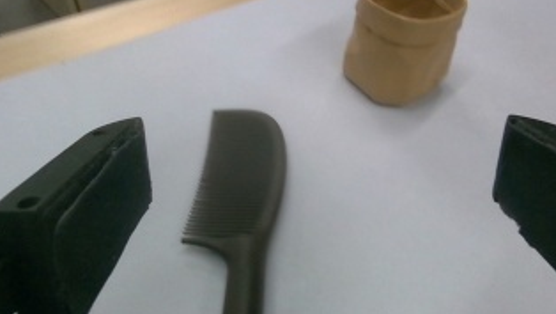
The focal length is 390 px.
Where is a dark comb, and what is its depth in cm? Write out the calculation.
Position in the image: (239, 188)
Edge pixels: (192, 207), (274, 221)
Size in the image = √((274 - 192)² + (221 - 207)²) = 83 px
True size ≈ 4.7 cm
Depth = focal length · true size / size in the image = 390 · 4.7 / 83 = 22.1 cm
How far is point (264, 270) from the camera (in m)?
0.19
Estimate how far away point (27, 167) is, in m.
0.23
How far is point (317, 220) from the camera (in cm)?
22.2
